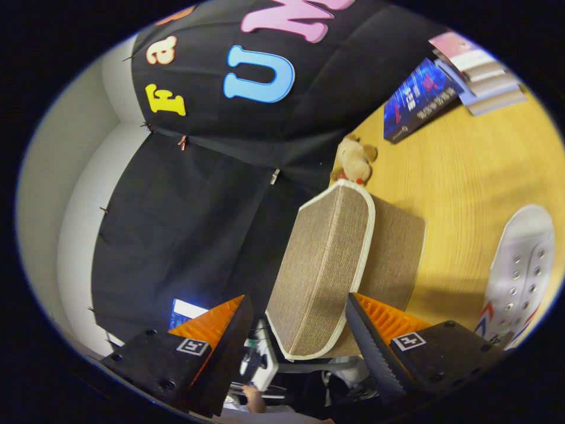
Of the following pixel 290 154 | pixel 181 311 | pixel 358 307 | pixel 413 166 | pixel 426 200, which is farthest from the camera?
pixel 290 154

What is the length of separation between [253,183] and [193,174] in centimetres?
43.1

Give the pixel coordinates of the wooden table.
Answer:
(476, 171)

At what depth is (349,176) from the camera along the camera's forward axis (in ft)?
1.70

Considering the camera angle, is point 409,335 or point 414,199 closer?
point 409,335

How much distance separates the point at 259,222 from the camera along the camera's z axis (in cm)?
111.1

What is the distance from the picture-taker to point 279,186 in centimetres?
118.0

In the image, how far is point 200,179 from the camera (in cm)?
117.3

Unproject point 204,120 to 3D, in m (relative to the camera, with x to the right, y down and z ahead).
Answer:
(-0.497, -0.652, 1.006)

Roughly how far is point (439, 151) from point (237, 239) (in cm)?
103.6

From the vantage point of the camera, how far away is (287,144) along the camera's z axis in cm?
107.4

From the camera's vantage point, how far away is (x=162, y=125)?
45.59 inches

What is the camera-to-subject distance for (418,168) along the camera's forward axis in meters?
0.30

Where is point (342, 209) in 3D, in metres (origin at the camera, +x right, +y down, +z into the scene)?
(0.066, -0.004, 0.206)

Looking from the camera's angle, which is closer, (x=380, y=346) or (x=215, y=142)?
(x=380, y=346)

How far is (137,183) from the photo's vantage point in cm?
112.7

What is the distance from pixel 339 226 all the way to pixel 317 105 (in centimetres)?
74.4

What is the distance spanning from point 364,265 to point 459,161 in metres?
0.25
